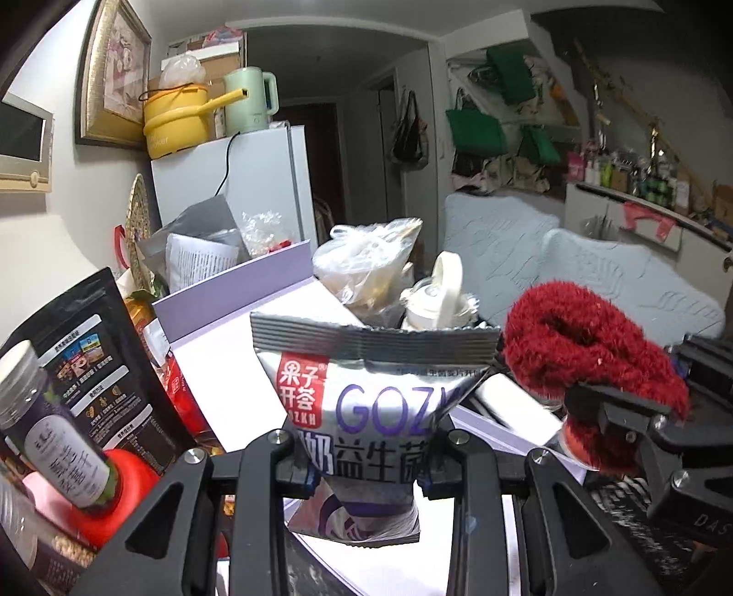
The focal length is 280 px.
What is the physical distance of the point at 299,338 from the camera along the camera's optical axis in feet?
0.237

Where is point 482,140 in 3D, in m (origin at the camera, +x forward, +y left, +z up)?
(1.482, -0.768, 1.113)

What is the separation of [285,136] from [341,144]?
3.018m

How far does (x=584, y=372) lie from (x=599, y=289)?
48.8cm

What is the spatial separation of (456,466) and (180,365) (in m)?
0.301

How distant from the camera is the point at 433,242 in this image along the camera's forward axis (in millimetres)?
2142

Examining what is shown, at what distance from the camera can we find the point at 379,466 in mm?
65

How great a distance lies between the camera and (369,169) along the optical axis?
3.039 m

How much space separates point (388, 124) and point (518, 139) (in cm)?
134.0

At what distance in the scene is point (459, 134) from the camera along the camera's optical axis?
57.58 inches

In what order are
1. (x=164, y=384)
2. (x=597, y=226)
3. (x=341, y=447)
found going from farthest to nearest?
(x=597, y=226) > (x=164, y=384) > (x=341, y=447)

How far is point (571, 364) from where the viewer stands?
88 millimetres

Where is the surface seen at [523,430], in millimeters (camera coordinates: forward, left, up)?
(285, -195, -149)

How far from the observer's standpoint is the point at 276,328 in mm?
72

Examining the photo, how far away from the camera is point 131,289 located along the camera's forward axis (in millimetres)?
357

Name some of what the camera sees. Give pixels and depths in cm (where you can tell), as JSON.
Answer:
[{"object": "black pouch", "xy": [92, 367]}, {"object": "jar", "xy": [55, 440]}, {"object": "silver snack bag", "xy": [367, 413], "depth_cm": 6.4}]

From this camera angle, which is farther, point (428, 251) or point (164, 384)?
point (428, 251)

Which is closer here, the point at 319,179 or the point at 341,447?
the point at 341,447
